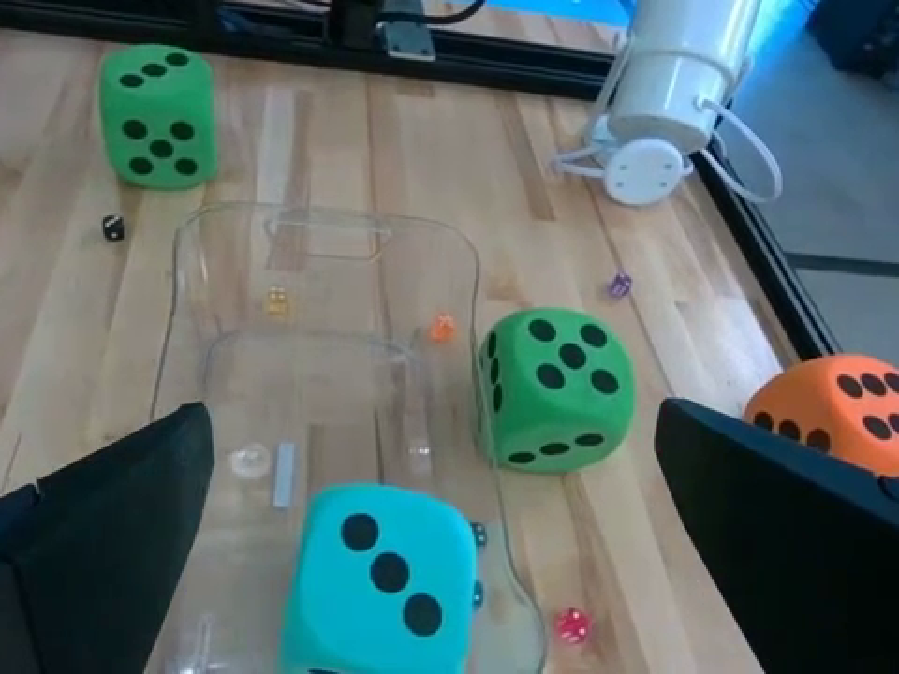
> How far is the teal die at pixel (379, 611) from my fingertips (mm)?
172
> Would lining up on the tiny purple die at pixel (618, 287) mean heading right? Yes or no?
Yes
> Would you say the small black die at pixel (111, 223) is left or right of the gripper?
left
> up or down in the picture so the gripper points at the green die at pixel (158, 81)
up
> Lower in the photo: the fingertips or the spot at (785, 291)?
The fingertips
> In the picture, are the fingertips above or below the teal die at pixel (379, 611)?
Above
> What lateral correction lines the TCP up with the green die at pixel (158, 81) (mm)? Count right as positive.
-180
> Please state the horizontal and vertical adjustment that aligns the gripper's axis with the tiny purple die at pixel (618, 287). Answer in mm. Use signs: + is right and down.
176, 84
